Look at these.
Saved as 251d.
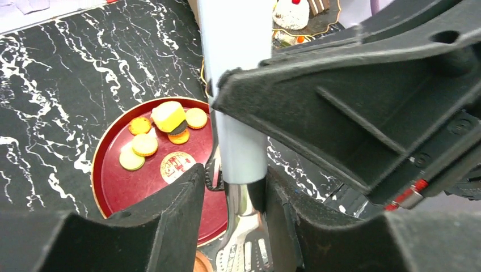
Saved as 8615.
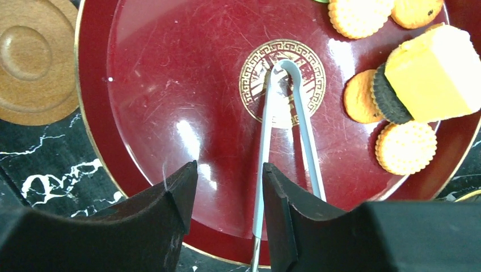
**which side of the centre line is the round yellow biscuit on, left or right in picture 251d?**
Left.

